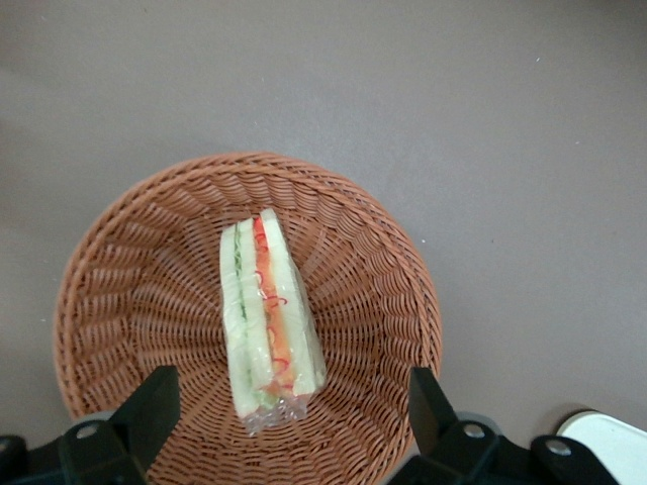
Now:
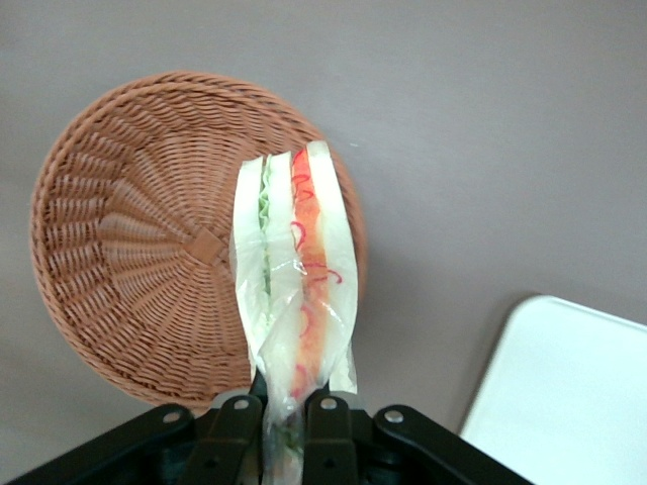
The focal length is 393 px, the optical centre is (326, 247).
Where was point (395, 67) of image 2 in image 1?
[476, 168]
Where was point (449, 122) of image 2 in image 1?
[522, 230]
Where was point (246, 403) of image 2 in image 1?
on the gripper
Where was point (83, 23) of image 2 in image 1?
[147, 76]
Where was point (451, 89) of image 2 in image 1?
[528, 197]
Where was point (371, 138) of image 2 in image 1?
[442, 237]
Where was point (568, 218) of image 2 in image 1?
[626, 337]
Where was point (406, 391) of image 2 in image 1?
out of view
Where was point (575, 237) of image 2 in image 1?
[631, 357]
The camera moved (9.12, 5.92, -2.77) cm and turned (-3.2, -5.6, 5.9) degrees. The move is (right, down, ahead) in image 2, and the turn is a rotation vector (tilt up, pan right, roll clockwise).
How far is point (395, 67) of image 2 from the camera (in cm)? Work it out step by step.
In image 1: (476, 168)
Lens distortion: small
With the camera's turn undone = (476, 168) rotated by (3.2, 5.6, -5.9) degrees = (514, 123)
Parallax in x = 514 - 395 = 119 px
Pixels from centre = 514 - 326 = 188 px
Depth = (focal length · move right - pixels from centre · move ahead) / parallax = (393 · 9.12 - 188 · (-2.77)) / 119 = (3584.16 - (-520.76)) / 119 = 4104.92 / 119 = 34.5 cm
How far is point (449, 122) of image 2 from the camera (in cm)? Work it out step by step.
In image 1: (522, 230)
Lens distortion: small
With the camera's turn undone = (522, 230) rotated by (3.2, 5.6, -5.9) degrees = (570, 183)
Parallax in x = 570 - 449 = 121 px
Pixels from centre = 570 - 326 = 244 px
Depth = (focal length · move right - pixels from centre · move ahead) / parallax = (393 · 9.12 - 244 · (-2.77)) / 121 = (3584.16 - (-675.88)) / 121 = 4260.04 / 121 = 35.2 cm
